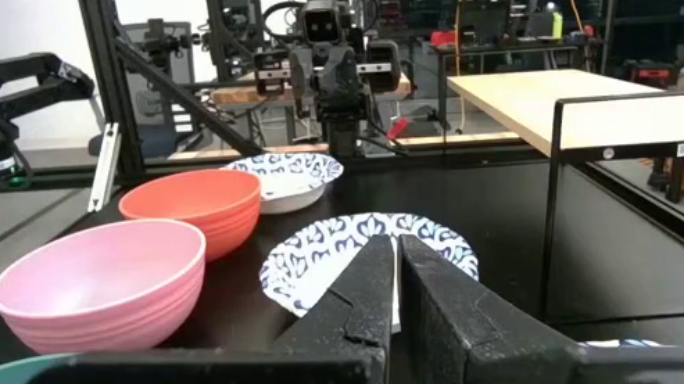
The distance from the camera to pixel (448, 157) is 76.2 cm.
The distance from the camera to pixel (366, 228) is 46.6 cm.
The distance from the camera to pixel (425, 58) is 495.8 cm.
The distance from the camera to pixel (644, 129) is 32.5 cm.
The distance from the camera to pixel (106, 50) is 70.0 cm.
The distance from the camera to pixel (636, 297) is 37.8 cm.
